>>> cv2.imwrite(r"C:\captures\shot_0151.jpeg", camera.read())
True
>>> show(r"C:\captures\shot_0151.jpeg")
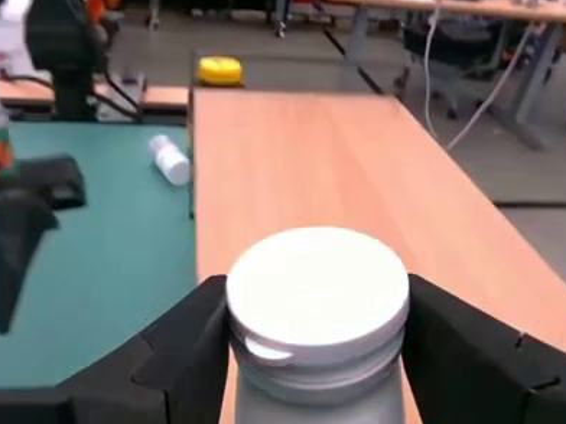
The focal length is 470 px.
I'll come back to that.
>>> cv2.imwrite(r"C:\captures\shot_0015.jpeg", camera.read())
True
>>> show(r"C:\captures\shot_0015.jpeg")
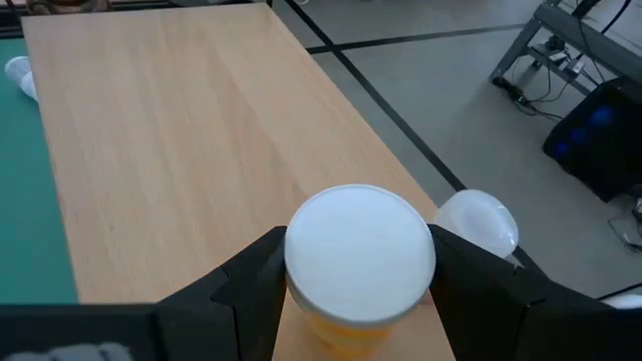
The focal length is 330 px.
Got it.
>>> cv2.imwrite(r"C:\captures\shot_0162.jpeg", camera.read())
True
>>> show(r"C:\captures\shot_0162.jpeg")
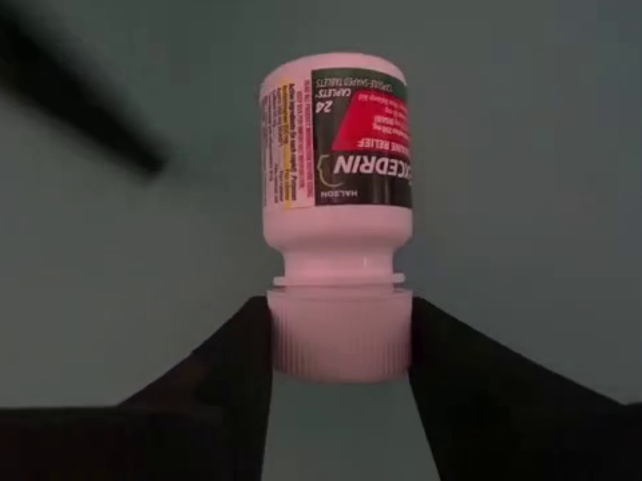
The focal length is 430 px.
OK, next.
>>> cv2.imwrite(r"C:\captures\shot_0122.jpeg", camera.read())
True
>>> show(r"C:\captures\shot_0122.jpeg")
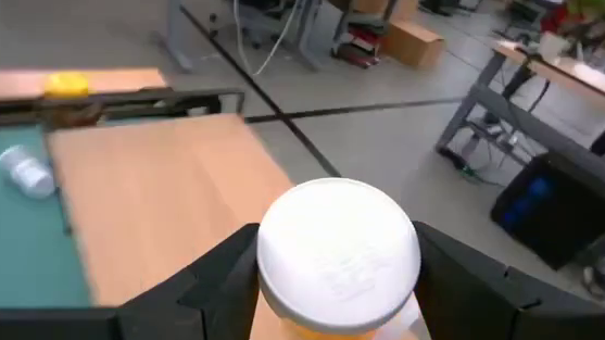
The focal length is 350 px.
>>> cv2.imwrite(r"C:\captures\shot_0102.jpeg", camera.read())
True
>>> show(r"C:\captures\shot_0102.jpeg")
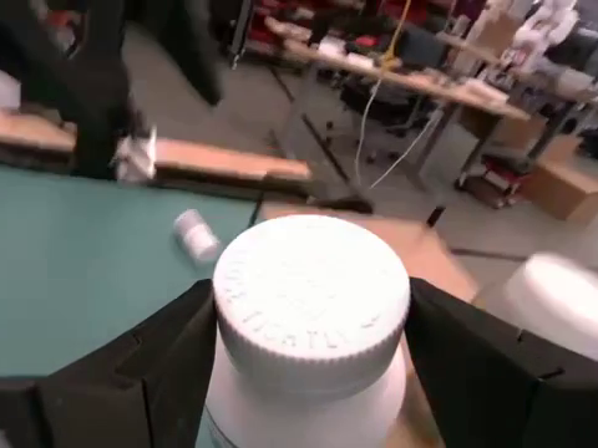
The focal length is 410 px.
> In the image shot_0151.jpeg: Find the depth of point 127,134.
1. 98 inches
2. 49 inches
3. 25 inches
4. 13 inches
3
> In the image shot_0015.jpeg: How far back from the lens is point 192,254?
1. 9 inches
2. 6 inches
2
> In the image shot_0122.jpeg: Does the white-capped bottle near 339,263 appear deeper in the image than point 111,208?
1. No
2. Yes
1
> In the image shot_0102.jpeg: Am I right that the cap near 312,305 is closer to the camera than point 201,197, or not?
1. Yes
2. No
1
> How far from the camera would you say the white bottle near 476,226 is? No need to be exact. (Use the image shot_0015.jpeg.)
5 inches
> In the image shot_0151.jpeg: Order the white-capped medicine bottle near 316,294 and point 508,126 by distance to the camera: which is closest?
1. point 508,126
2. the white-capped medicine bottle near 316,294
2
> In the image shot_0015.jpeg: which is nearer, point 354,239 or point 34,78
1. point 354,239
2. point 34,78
1
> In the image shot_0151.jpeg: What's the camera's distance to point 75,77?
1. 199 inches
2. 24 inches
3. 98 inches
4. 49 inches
2
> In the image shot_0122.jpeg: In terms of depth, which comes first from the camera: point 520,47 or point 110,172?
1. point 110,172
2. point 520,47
1
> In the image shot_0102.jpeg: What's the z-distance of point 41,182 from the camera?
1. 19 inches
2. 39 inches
1
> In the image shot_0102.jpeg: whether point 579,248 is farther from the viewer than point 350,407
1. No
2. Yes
2
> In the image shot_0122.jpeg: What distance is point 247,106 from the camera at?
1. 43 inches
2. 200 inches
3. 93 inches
3
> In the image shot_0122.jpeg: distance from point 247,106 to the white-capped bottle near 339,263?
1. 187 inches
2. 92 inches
2
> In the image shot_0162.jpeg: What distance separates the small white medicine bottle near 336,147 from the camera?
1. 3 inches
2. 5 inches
1
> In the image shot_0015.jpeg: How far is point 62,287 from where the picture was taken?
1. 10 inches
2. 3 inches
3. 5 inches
1
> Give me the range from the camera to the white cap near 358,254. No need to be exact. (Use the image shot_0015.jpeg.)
4 inches
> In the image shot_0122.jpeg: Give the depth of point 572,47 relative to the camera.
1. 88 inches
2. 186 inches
1
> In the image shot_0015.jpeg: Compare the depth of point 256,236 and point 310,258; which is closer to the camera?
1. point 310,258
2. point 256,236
1
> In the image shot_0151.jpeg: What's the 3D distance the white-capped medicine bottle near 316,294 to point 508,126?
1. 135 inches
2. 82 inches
1
